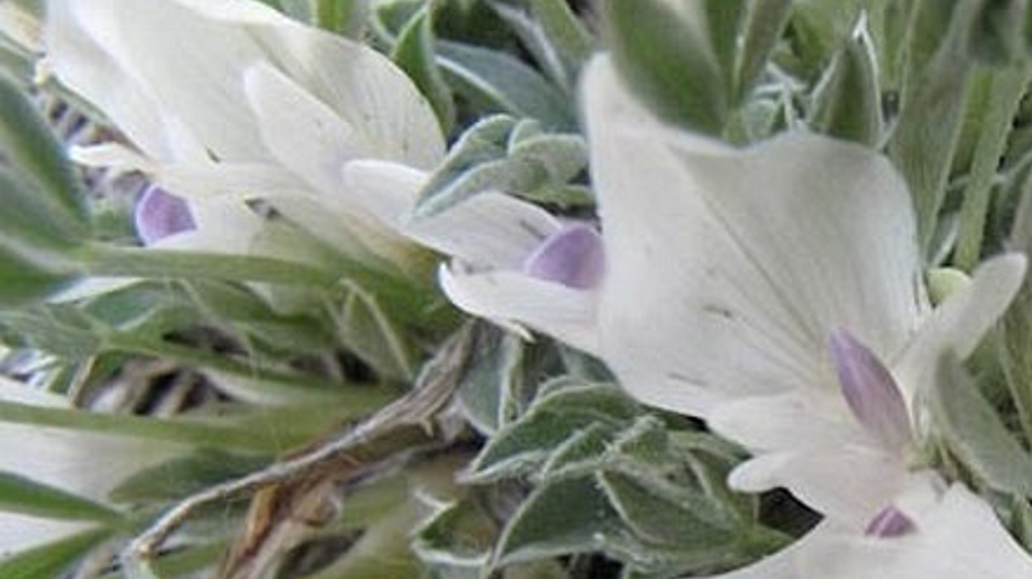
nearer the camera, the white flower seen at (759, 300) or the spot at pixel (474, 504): The white flower seen at (759, 300)
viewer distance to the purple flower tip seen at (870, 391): 0.10 m
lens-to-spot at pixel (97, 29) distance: 0.12 m
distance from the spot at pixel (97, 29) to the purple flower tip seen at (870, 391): 0.04 m
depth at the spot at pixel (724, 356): 0.10 m
